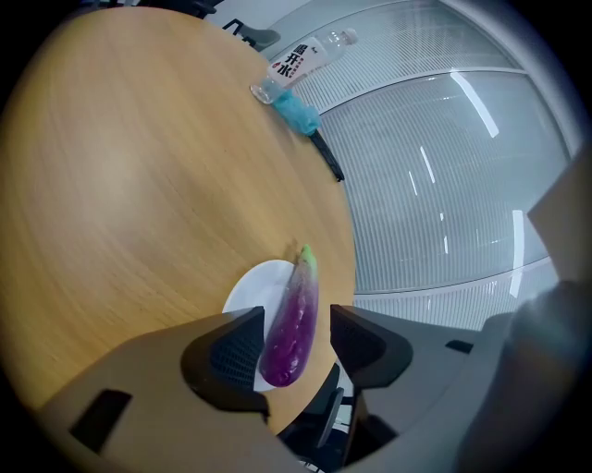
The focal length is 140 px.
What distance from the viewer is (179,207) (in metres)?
0.100

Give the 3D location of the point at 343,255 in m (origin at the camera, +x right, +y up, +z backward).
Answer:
(0.152, -0.057, -0.432)

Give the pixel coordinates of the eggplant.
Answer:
(290, 318)

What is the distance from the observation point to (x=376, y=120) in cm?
52.5

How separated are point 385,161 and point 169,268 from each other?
0.798 m

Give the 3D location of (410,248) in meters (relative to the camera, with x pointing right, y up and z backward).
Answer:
(0.527, -0.049, -0.543)

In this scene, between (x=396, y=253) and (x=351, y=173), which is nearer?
(x=396, y=253)

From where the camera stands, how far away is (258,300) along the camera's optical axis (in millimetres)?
142

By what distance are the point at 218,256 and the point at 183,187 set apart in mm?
73

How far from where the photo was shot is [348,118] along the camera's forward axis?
60.0 centimetres

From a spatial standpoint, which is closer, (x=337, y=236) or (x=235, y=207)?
(x=235, y=207)

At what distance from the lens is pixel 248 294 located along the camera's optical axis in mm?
132

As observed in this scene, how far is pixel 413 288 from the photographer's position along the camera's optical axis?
0.545 meters

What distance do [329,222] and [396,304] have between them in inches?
24.19

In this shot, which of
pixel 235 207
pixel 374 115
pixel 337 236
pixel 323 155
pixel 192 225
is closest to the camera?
pixel 192 225

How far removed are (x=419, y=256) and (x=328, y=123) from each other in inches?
33.42

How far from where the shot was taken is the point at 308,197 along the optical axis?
0.302 meters

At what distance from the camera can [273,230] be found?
0.631 ft
